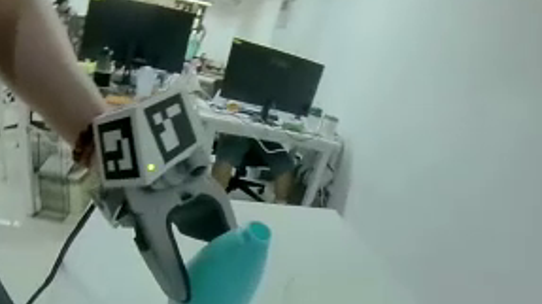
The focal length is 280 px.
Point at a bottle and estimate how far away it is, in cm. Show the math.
Pixel: (220, 272)
Edges: (189, 261), (256, 293)
Span in pixels = √((256 - 189)² + (293 - 261)²) = 74 px
Real span ≈ 7.2 cm
Distance = focal length · real span / span in pixels = 280 · 7.2 / 74 = 27.2 cm
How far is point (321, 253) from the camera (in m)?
0.592
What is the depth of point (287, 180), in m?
2.081
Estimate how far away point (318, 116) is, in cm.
180.5
